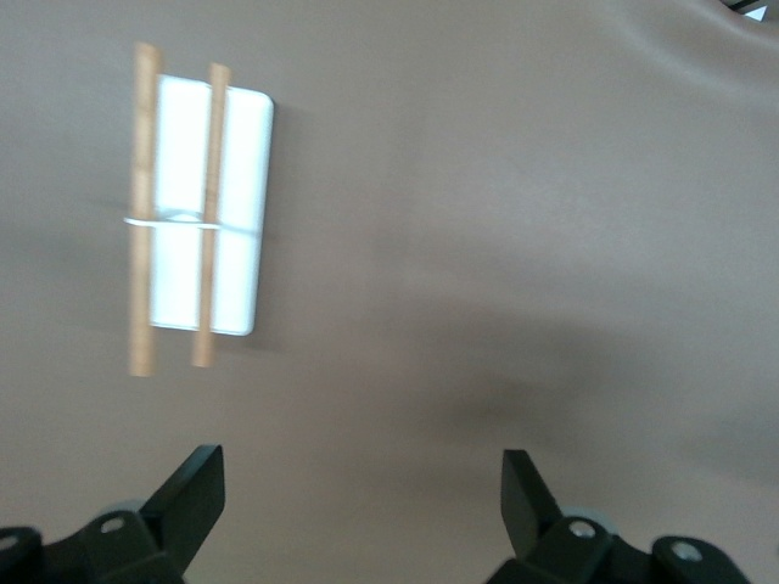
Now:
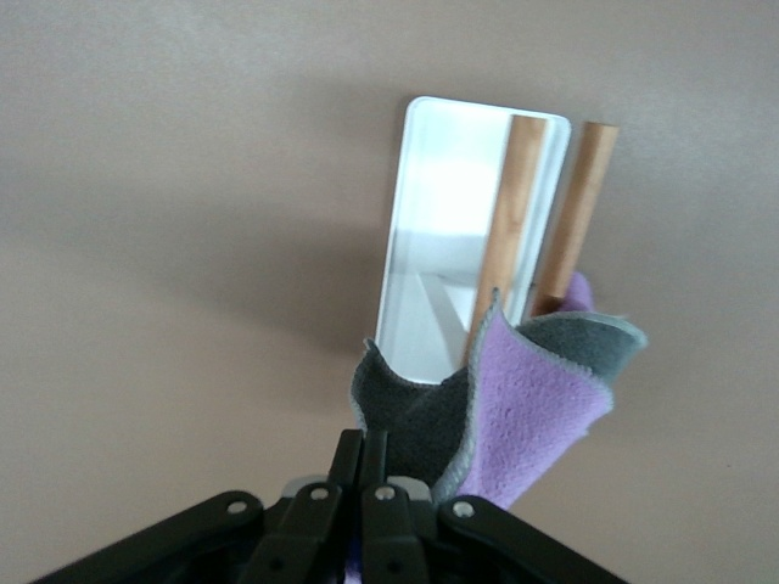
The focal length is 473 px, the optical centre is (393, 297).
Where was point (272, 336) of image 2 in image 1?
[64, 257]
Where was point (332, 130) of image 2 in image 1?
[104, 99]
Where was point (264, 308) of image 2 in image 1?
[57, 233]
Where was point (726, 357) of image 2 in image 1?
[438, 290]
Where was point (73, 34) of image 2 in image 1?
out of view
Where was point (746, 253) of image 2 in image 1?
[430, 203]
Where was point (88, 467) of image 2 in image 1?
out of view
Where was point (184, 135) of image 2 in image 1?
out of view
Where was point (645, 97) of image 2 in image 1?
[326, 86]
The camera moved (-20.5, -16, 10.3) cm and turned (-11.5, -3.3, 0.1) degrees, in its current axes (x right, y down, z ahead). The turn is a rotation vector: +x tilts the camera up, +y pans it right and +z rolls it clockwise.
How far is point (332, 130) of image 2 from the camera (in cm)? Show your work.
Match in image 1: (104, 99)
Lens distortion: small
Without the rotation = (104, 99) rotated by (11.5, 3.3, -0.1) degrees = (110, -14)
Disparity in x = 110 - 332 = -222 px
Pixels from centre = 110 - 393 = -283 px
Depth = (focal length * move right - pixels from centre * move ahead) / disparity = (473 * (-20.5) - (-283) * 10.3) / (-222) = (-9696.5 - (-2914.9)) / (-222) = -6781.6 / (-222) = 30.5 cm
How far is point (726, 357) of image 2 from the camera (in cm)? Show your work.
Match in image 1: (438, 290)
Lens distortion: small
Without the rotation = (438, 290) rotated by (11.5, 3.3, -0.1) degrees = (467, 193)
Disparity in x = 467 - 726 = -259 px
Pixels from centre = 467 - 393 = 74 px
Depth = (focal length * move right - pixels from centre * move ahead) / disparity = (473 * (-20.5) - 74 * 10.3) / (-259) = (-9696.5 - 762.2) / (-259) = -10458.7 / (-259) = 40.4 cm
